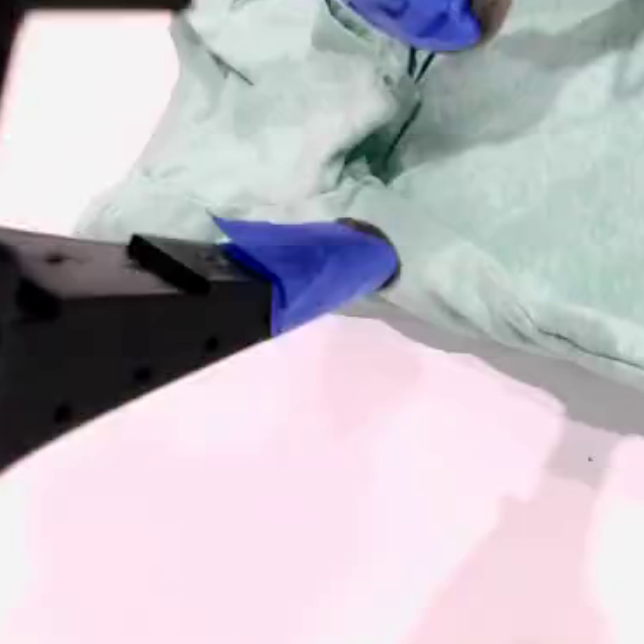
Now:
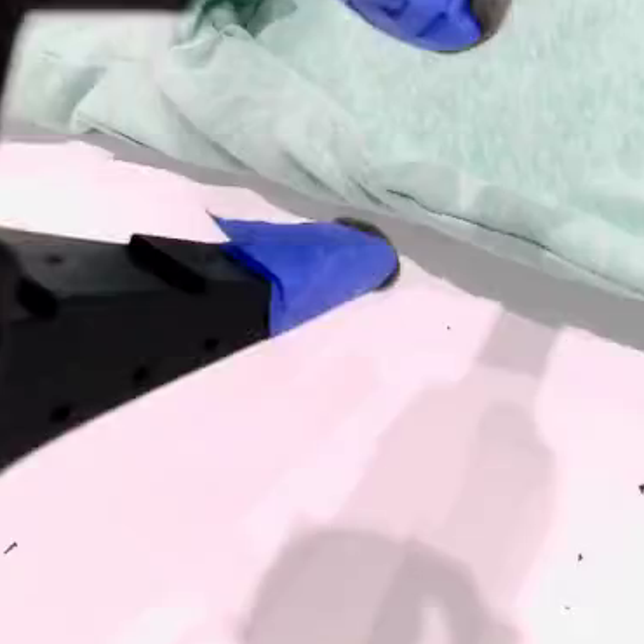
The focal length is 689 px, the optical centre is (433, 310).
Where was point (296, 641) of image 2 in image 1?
out of view
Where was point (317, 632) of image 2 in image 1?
out of view
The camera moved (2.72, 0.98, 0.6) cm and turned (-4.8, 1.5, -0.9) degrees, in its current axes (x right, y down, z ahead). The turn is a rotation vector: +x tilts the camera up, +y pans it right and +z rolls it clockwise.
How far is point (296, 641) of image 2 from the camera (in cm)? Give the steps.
In image 1: out of view, so can't triangulate
Estimated depth ≈ 13.5 cm
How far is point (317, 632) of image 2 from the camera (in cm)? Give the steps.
In image 1: out of view, so can't triangulate
Estimated depth ≈ 13.3 cm
